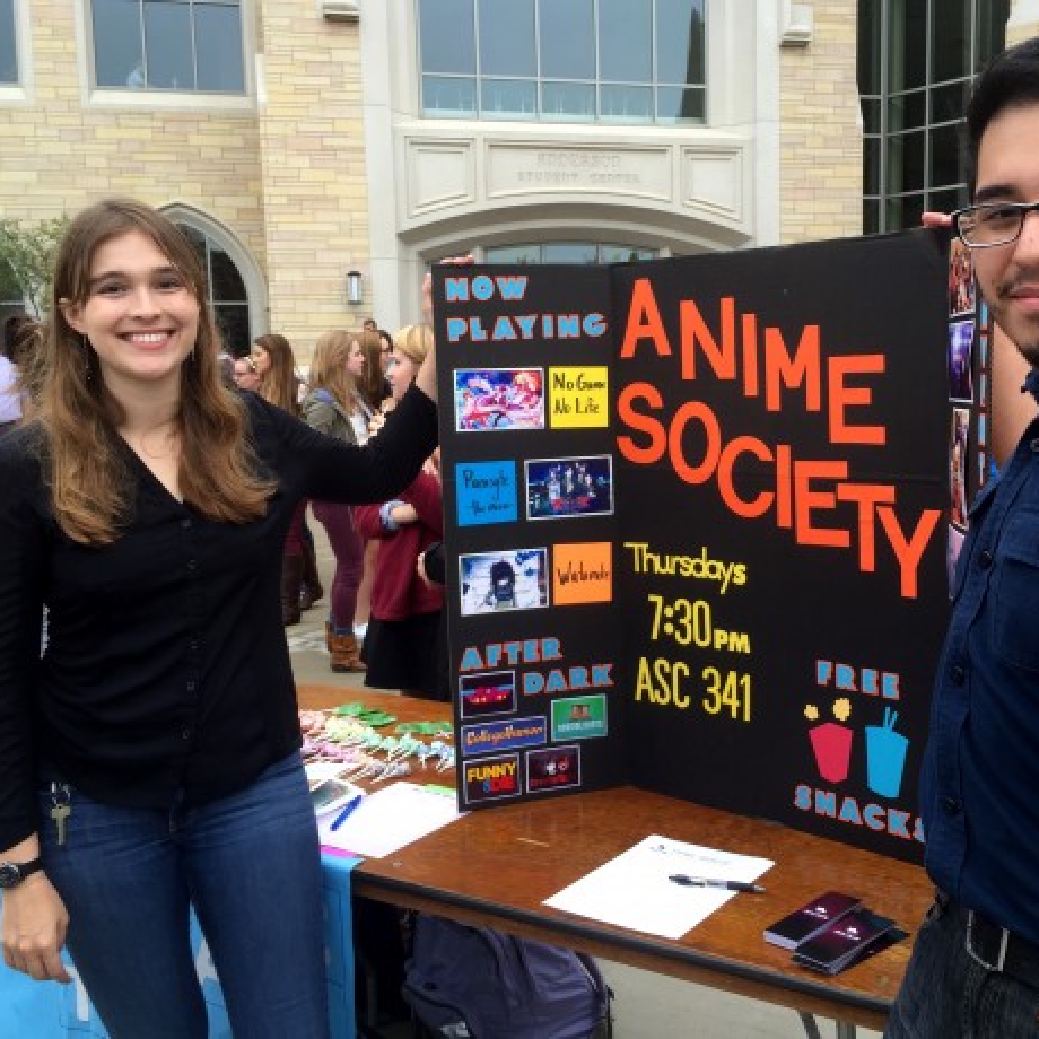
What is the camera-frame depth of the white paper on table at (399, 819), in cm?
235.2
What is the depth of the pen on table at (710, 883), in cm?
200.6
